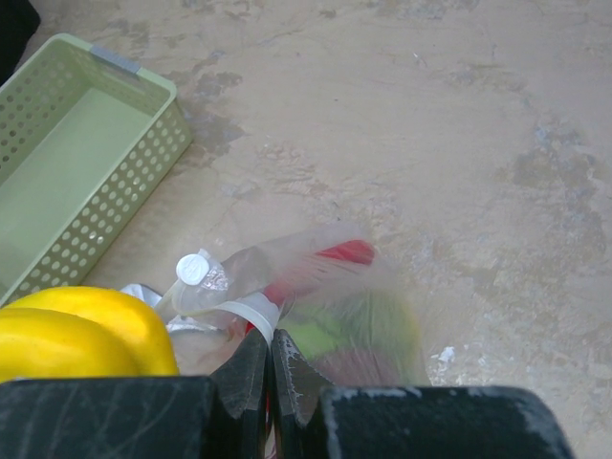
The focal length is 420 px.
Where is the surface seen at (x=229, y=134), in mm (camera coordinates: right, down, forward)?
(-93, -116, 501)

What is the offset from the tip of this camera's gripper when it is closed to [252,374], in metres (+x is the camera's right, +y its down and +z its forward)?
(0.001, -0.005, -0.052)

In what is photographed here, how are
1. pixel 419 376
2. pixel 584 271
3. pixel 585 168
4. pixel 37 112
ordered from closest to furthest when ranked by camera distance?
1. pixel 419 376
2. pixel 584 271
3. pixel 585 168
4. pixel 37 112

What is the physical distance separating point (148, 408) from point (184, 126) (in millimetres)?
474

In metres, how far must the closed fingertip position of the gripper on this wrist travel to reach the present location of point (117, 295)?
0.07

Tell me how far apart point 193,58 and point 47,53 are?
17.9 cm

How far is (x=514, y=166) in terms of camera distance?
0.45 metres

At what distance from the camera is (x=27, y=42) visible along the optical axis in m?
0.61

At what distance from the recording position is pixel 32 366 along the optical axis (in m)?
0.13

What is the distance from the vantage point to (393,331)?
376mm

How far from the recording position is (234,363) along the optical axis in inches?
3.92

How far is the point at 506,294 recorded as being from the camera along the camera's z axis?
1.306ft

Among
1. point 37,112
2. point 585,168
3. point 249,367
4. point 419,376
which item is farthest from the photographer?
point 37,112

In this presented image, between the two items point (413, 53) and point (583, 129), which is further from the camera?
point (413, 53)

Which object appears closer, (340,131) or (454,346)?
(454,346)

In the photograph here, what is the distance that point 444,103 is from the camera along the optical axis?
1.599ft

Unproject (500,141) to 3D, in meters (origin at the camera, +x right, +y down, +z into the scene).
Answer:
(0.208, -0.095, 0.462)

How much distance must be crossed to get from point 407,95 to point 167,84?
0.898ft

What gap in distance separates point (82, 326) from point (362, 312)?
27.0 cm

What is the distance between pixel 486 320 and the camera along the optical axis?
1.280 feet

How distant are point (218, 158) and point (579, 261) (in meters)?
0.39

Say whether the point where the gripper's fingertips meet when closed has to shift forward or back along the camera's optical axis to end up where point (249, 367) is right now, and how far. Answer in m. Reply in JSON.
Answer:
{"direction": "back", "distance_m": 0.049}

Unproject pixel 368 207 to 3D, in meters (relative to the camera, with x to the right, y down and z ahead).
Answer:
(0.065, -0.024, 0.446)

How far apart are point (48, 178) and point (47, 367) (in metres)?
0.46

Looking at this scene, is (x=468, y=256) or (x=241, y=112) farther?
(x=241, y=112)

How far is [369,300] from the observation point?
0.38 metres

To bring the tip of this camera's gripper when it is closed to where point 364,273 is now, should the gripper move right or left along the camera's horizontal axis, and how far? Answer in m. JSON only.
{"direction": "right", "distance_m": 0.069}
